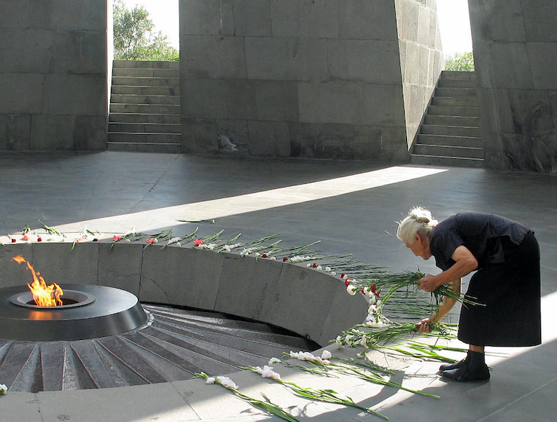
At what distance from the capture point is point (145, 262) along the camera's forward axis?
8120 mm

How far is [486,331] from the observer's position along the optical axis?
438 centimetres

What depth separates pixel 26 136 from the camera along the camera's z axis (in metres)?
16.3

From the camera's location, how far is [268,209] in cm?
1005

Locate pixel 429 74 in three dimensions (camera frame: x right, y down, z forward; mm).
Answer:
(3323, -3002, 17171)

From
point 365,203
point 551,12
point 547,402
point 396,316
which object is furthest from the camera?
point 551,12

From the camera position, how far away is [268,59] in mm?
15900

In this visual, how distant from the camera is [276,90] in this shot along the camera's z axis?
16.0m

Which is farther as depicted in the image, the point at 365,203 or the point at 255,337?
the point at 365,203

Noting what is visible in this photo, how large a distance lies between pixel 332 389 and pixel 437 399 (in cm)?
56

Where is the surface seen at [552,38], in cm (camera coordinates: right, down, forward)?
(470, -297, 1334)

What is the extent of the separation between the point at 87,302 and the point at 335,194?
5412 millimetres

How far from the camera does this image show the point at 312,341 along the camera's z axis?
7183mm

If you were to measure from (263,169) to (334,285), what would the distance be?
7.74 m

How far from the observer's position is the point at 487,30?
14.3 m

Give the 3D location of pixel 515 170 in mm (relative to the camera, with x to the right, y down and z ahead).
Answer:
(4406, -750, 14517)

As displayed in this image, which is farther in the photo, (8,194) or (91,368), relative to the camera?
(8,194)

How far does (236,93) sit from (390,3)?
11.7ft

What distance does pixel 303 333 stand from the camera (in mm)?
7233

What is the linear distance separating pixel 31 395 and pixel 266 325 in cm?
373

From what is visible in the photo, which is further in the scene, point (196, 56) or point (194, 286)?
point (196, 56)

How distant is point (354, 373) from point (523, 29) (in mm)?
10771

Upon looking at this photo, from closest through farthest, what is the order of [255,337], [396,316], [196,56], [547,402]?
1. [547,402]
2. [396,316]
3. [255,337]
4. [196,56]
